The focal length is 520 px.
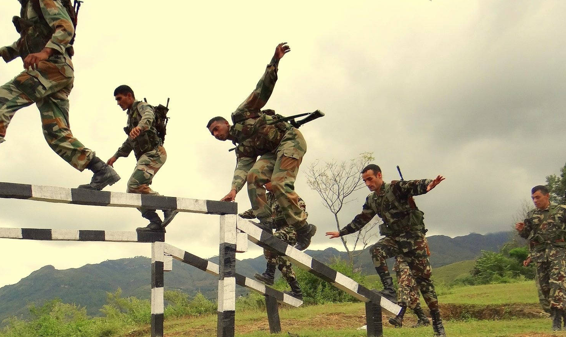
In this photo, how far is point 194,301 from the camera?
15828mm

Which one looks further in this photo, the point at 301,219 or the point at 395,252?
the point at 395,252

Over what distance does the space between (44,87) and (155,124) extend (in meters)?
3.11

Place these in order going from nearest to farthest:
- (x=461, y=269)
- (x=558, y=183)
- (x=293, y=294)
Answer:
1. (x=293, y=294)
2. (x=558, y=183)
3. (x=461, y=269)

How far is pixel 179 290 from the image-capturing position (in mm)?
16724

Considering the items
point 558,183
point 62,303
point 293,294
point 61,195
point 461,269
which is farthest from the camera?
point 461,269

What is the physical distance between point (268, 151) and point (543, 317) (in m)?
8.24

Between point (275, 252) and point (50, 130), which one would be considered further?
point (275, 252)

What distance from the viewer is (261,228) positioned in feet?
18.9

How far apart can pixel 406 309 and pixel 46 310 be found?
991 cm

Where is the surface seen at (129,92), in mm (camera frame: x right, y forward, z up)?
(-2472, 8213, 1218)

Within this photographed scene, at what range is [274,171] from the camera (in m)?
6.58

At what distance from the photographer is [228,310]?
5.24m

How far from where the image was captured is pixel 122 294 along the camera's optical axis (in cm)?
1696

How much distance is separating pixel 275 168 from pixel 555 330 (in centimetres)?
528

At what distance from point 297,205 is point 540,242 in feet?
16.2

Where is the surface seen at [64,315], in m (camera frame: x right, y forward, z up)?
(-6.05, 14.18, -4.08)

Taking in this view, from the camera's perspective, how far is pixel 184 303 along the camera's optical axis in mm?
15860

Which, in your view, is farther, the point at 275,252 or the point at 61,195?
the point at 275,252

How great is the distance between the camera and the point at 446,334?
7476 mm

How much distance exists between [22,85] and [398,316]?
564 centimetres

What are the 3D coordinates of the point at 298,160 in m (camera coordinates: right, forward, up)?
(0.19, 6.64, 0.11)

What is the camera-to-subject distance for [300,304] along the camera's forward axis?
25.9 ft
